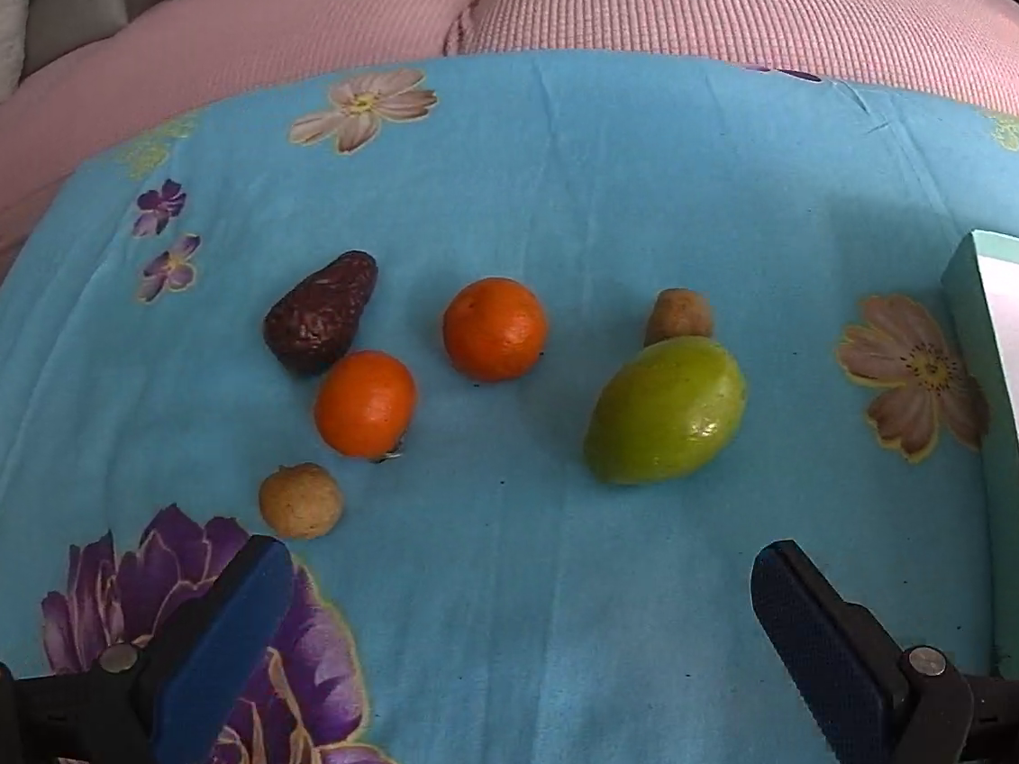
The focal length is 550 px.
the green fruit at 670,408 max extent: 2.1in.
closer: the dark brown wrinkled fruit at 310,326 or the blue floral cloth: The blue floral cloth.
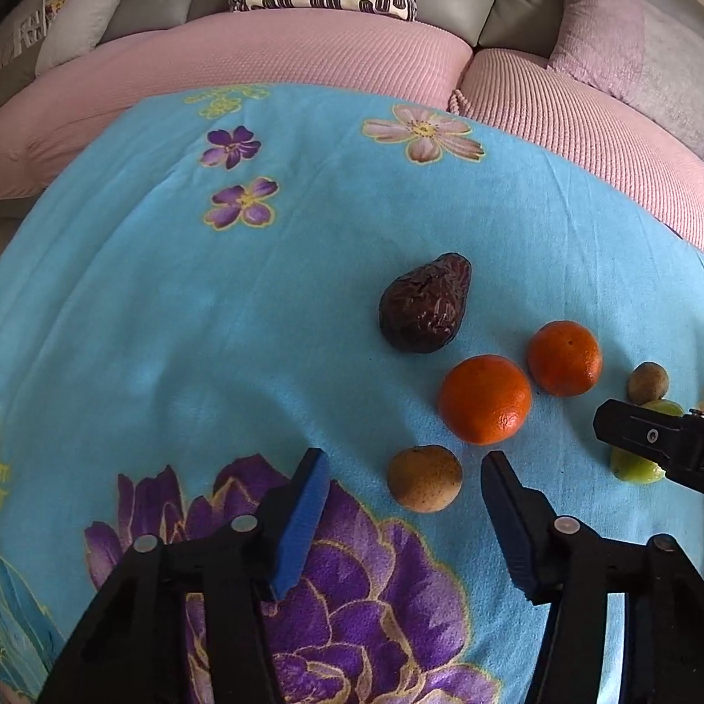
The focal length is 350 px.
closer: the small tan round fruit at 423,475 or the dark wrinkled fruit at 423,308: The small tan round fruit.
